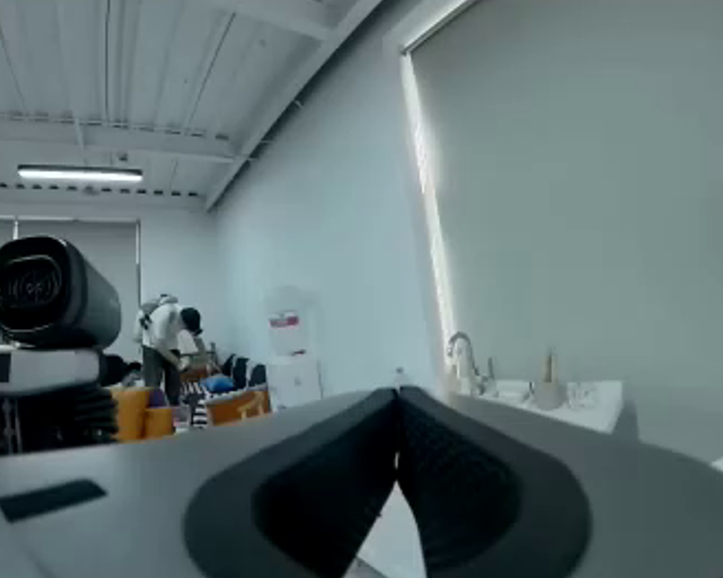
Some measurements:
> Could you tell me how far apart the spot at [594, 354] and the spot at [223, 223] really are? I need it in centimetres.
425.5 cm
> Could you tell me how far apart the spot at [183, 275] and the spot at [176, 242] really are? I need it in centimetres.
46.0 cm
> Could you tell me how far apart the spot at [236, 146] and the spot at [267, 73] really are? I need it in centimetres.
112.0 cm
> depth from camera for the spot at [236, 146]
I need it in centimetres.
314.3 cm
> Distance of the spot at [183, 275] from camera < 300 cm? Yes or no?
No
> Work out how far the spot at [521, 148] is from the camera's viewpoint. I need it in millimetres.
1212 mm
